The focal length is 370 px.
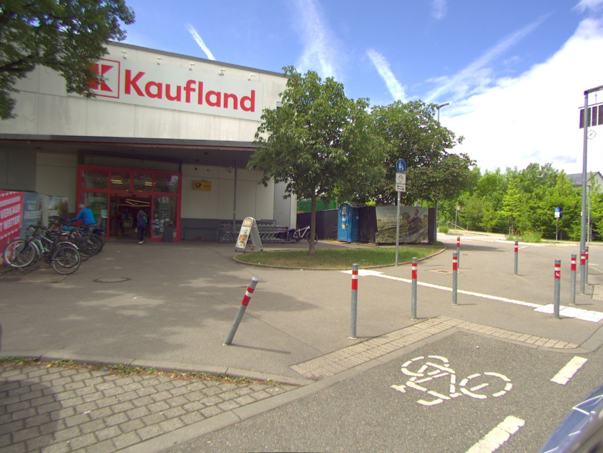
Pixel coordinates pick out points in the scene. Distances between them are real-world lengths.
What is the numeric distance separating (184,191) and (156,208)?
2716 millimetres

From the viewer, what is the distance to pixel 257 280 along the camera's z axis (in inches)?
346

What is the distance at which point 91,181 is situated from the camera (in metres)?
21.6

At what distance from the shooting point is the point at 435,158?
60.9 ft

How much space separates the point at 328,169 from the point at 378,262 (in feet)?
11.0

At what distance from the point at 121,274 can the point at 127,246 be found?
22.9 ft

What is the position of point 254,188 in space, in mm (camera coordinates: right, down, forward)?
(-2937, -2256, 23258)

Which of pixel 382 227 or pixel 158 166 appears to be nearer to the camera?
pixel 382 227

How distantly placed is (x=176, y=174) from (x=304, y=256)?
10.0 metres

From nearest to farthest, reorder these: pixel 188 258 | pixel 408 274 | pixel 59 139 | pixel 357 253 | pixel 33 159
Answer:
pixel 408 274, pixel 188 258, pixel 357 253, pixel 59 139, pixel 33 159

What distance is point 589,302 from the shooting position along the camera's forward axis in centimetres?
737

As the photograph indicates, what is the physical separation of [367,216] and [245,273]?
465 inches

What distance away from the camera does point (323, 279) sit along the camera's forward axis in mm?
8954

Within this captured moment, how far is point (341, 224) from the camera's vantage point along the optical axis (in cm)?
2212

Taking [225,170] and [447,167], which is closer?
[447,167]

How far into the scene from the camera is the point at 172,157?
19771 millimetres

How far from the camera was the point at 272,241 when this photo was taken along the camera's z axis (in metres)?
19.9

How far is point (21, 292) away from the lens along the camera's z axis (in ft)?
22.0

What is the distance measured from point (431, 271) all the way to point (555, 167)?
54247 millimetres

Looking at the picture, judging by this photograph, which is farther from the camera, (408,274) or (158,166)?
(158,166)

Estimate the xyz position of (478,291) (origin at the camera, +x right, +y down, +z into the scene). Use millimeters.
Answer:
(3722, 1311, 8106)

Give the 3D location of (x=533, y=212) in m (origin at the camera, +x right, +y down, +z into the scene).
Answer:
(24.59, -1.40, 40.91)

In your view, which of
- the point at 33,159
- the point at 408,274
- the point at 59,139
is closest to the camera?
the point at 408,274
